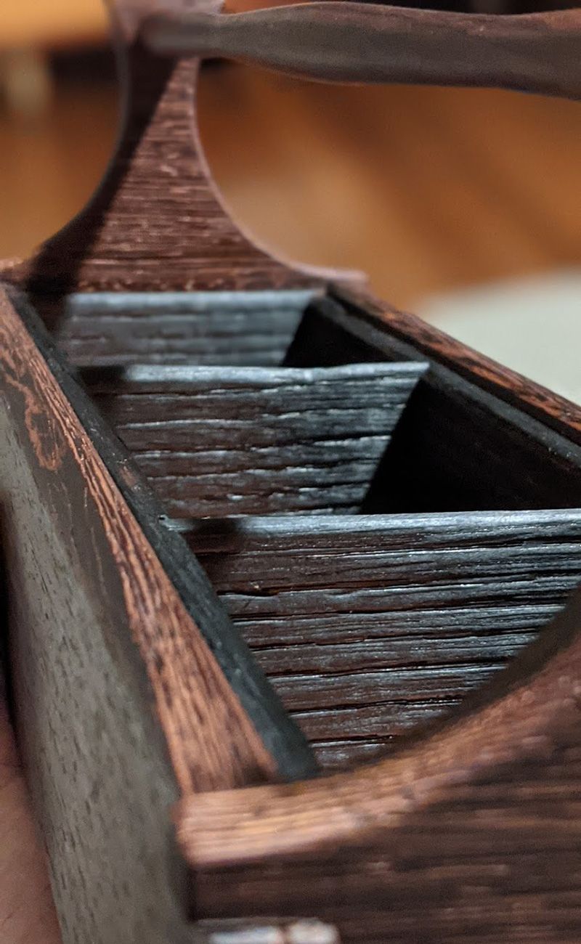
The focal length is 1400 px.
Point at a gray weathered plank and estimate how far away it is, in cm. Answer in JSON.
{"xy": [256, 433], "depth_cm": 18.6}
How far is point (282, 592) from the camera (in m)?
0.137
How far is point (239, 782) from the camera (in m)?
0.108
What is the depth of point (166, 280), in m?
0.226
